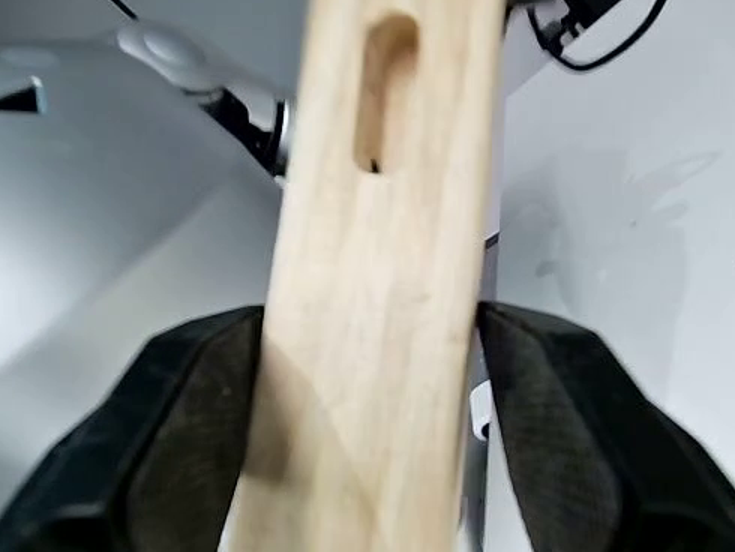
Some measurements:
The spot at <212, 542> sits 3 inches from the camera.
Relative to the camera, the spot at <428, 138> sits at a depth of 4 inches.
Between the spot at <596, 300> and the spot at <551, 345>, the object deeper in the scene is the spot at <596, 300>.
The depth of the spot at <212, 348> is 3 inches.
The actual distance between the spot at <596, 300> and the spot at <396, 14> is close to 10 inches.
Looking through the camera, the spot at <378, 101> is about 4 inches away.
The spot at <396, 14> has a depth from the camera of 4 inches.
